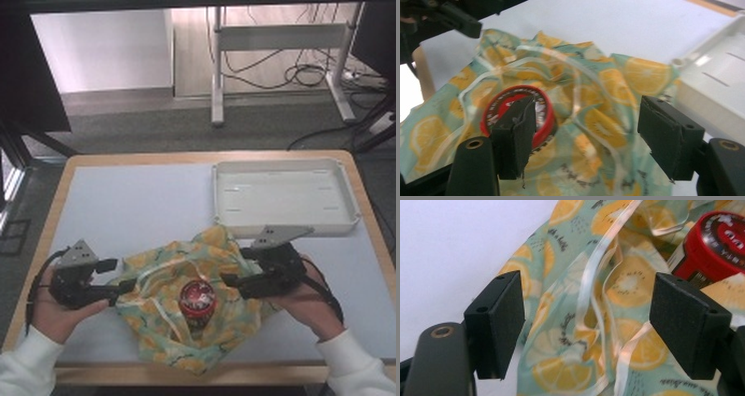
Input: Judge whether the jar lid at 733,246 lies more than 2.9 inches away from the camera.
Output: yes
Input: Judge whether the cloth at 624,278 lies more than 5.1 inches away from the camera.
Output: yes
Input: What's the distance from my viewpoint to the spot at 495,272?
Output: 8.5 inches
Input: How far from the jar lid at 733,246 is the cloth at 624,278?
Output: 3.1 inches
Input: Is the spot at 583,367 farther from the camera than the spot at 594,292, or is it the other way around?
Output: the spot at 594,292
Input: how about the spot at 666,276, is it farther than 5 inches from the camera
Output: no
